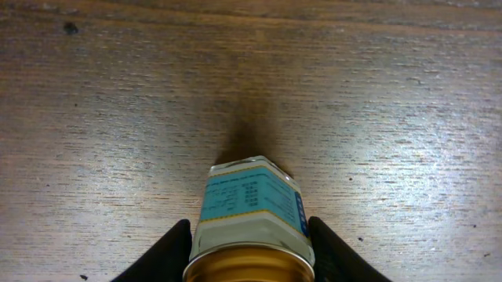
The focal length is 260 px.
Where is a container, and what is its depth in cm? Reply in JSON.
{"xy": [252, 246], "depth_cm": 6.9}
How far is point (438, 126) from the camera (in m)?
0.10
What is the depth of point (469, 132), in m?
0.10
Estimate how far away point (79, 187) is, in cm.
11.7
